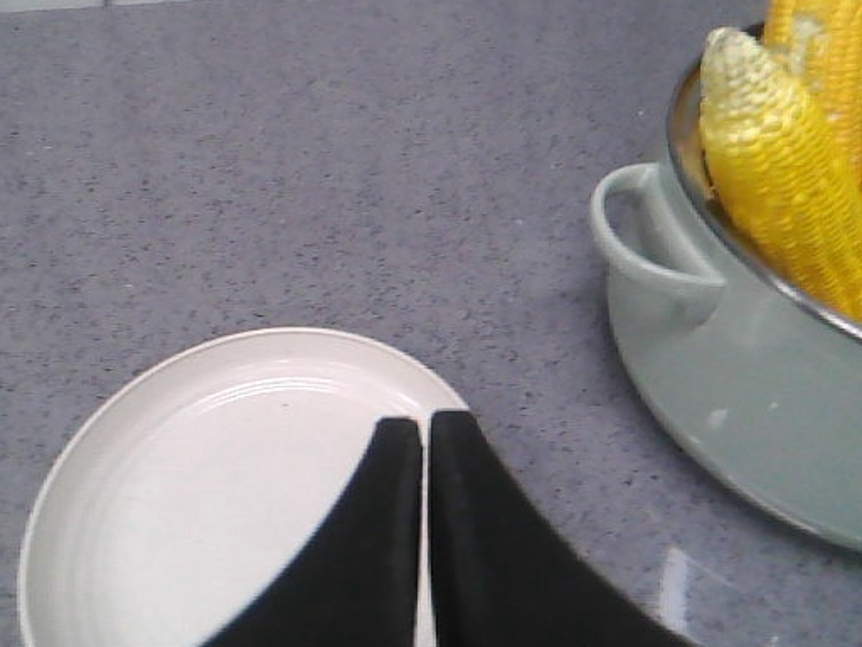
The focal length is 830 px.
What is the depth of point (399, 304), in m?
0.459
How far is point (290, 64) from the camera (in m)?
0.613
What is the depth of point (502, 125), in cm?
57.5
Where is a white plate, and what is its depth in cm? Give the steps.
Pixel: (180, 497)
Opposite edges: (24, 639), (362, 337)
Apparent size = √((362 − 24)² + (639 − 337)²) = 453 px
Physical size ≈ 18.2 cm
Depth = focal length × physical size ÷ apparent size = 830 × 18.2 ÷ 453 = 33.3 cm
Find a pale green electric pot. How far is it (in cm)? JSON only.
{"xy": [847, 430], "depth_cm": 30.7}
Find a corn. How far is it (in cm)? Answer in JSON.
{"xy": [787, 186], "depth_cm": 29.8}
